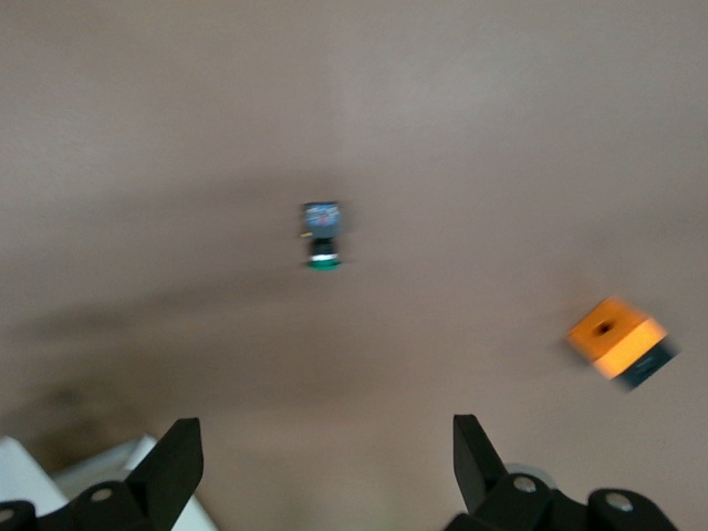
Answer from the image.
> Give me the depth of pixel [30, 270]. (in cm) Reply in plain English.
Pixel [30, 270] sits 52.7 centimetres from the camera.
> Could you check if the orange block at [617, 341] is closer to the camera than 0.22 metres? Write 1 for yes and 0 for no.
0
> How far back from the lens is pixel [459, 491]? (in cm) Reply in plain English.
The distance from the camera to pixel [459, 491] is 64.9 centimetres.
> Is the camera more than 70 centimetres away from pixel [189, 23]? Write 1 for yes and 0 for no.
0
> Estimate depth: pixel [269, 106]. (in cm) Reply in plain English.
The camera is separated from pixel [269, 106] by 48.2 centimetres.
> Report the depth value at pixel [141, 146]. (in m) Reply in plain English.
The z-distance from the camera to pixel [141, 146] is 0.490 metres.
